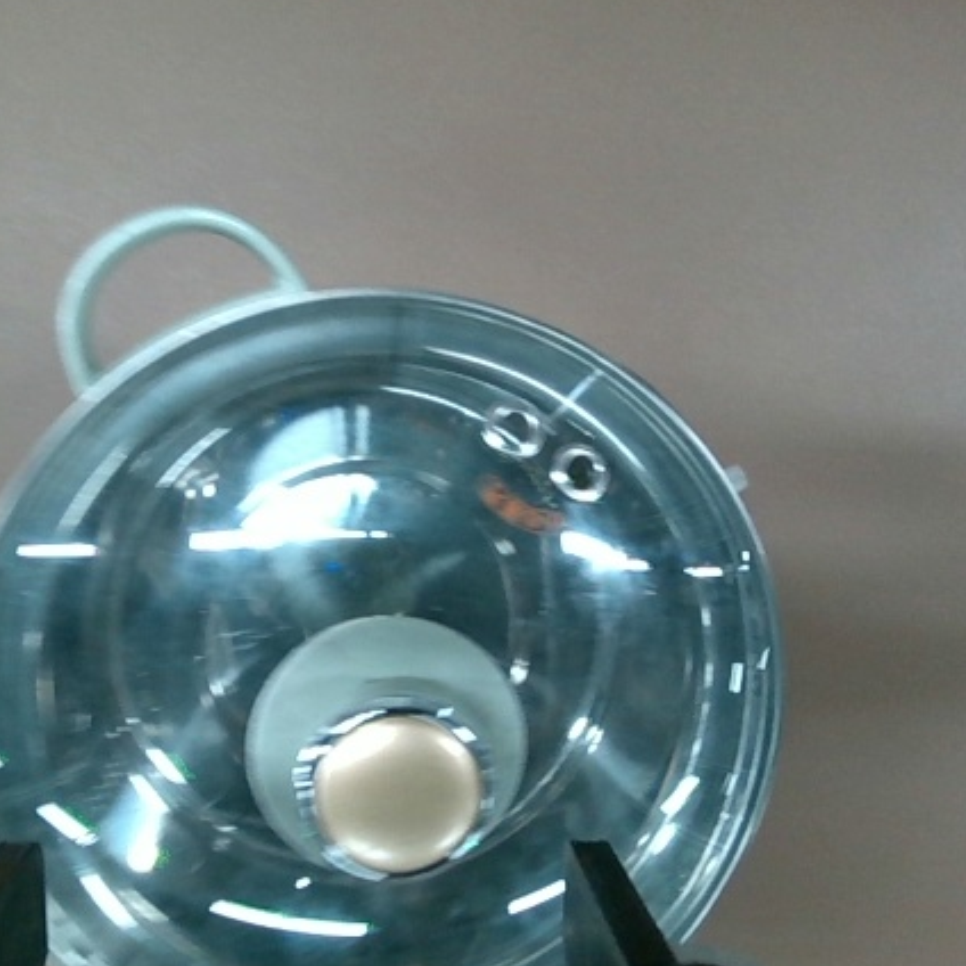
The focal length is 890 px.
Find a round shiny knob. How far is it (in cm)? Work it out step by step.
Location: (397, 784)
Edges: (338, 740), (457, 846)
Size in pixels = √((457 − 338)² + (846 − 740)²) = 159 px
True size ≈ 3.6 cm
Depth = focal length × true size ÷ size in pixels = 890 × 3.6 ÷ 159 = 20.2 cm
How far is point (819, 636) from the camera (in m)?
0.40
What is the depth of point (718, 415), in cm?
38.6
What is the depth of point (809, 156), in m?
0.37
